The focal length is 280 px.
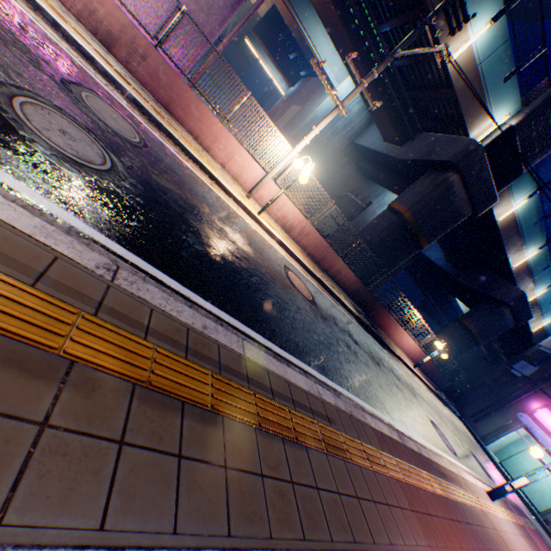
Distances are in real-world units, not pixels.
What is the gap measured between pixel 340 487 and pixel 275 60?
108 ft

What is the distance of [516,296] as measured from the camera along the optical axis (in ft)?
67.3

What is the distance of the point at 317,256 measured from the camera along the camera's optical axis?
12.6 m

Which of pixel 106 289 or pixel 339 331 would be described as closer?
pixel 106 289

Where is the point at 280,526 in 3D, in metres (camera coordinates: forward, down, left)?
(1.75, 1.59, -0.03)

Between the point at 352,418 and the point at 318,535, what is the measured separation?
208 centimetres

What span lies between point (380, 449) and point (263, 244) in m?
5.49

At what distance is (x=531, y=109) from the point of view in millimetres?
12719

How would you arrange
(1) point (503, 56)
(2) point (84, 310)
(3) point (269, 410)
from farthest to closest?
1. (1) point (503, 56)
2. (3) point (269, 410)
3. (2) point (84, 310)

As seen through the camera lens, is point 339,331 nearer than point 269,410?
No

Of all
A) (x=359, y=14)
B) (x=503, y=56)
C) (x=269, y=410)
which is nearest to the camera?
(x=269, y=410)

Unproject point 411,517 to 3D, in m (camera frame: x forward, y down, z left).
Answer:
(3.26, 2.86, -1.60)

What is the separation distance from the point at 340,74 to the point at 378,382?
1973 cm

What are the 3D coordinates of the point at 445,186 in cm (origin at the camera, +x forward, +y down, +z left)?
(1382, -447, -853)

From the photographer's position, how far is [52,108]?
3.50 metres

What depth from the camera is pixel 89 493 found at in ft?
3.70

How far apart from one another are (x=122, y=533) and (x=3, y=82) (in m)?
4.36

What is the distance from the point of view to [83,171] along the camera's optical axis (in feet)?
10.1

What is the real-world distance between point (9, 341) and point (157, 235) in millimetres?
2320

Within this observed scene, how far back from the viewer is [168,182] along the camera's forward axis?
5.02 meters

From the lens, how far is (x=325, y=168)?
21766 mm

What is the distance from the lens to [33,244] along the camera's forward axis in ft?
5.57

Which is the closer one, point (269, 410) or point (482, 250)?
point (269, 410)
